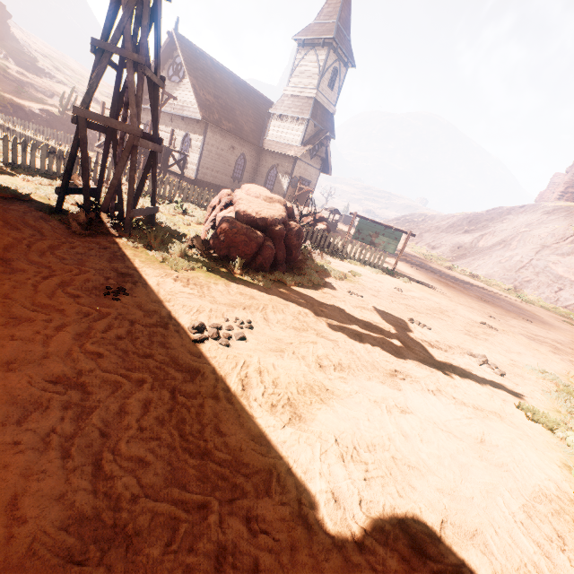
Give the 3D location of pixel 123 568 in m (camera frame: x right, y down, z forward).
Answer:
(-0.92, 1.58, 1.61)

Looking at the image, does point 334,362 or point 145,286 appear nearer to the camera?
point 334,362

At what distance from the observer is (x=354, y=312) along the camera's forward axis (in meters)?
7.23

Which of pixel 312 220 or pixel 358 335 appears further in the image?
pixel 312 220

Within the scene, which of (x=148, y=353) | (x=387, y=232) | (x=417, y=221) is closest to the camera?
(x=148, y=353)

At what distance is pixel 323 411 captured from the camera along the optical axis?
3354 millimetres

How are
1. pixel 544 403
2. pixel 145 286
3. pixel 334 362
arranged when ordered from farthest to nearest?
pixel 544 403
pixel 145 286
pixel 334 362

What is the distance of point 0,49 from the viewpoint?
113ft

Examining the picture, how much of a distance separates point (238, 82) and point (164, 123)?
780 centimetres

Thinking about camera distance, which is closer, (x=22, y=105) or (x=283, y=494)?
(x=283, y=494)

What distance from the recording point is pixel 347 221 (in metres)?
55.1

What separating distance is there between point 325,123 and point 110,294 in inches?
986

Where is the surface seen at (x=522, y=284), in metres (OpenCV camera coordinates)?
(25.44, -0.24, 31.02)

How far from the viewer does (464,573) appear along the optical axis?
84.5 inches

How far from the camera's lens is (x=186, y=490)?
2107 millimetres

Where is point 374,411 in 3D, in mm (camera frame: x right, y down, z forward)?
(1127, 1601, 3699)

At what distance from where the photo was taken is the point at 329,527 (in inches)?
85.5

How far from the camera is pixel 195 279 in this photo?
5.89 metres

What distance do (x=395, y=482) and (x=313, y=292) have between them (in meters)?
5.19

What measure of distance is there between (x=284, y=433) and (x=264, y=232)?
5.74 m

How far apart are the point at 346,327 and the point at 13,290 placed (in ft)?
17.7

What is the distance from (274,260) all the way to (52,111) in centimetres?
2901

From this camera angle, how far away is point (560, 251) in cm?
3161
